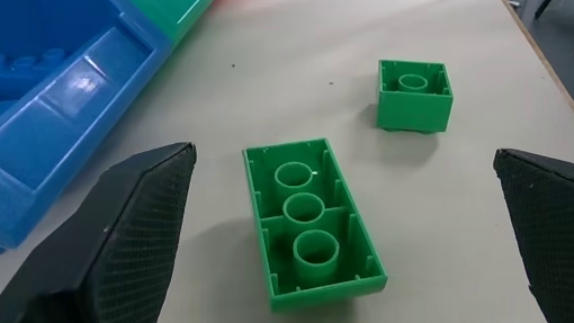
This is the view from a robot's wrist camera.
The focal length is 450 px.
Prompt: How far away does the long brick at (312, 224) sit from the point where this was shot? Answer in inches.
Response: 4.9 inches

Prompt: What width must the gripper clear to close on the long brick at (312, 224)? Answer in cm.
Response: 2.9 centimetres

